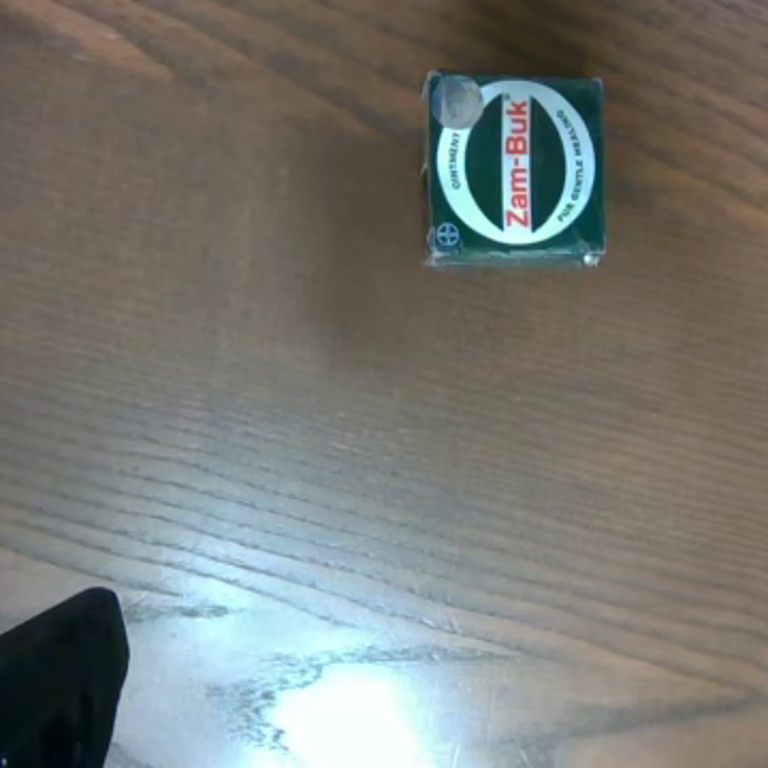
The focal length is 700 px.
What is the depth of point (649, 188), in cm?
27.2
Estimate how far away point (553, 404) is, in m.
0.271
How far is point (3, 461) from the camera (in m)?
0.244
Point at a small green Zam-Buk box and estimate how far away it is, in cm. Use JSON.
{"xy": [517, 126], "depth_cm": 23.9}
